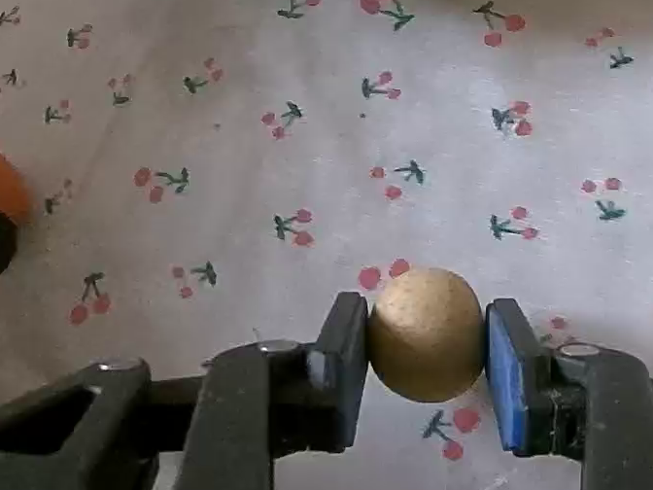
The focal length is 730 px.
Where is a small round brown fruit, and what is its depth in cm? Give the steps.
Location: (427, 333)
Edge pixels: (425, 266), (425, 402)
Size in pixels = 402 - 266 = 136 px
Real size ≈ 2.7 cm
Depth = focal length · real size / size in pixels = 730 · 2.7 / 136 = 14.5 cm
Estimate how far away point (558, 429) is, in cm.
9.6
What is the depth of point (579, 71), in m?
0.21
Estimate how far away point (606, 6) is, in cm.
21.6
